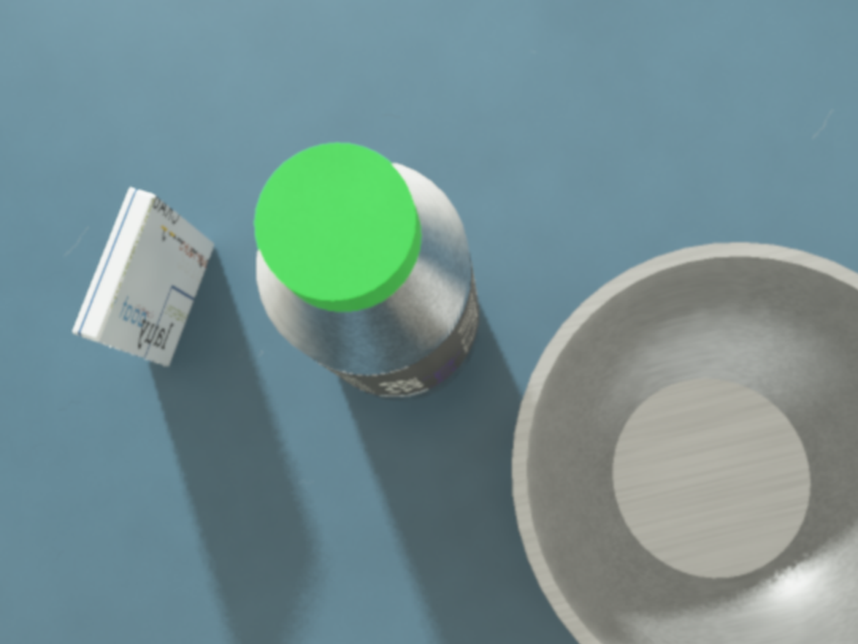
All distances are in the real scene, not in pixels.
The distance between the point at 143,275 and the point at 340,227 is 100 millimeters.
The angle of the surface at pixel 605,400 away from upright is 43 degrees.
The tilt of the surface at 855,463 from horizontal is 49 degrees.
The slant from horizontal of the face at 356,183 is 0 degrees.
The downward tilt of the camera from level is 80 degrees.
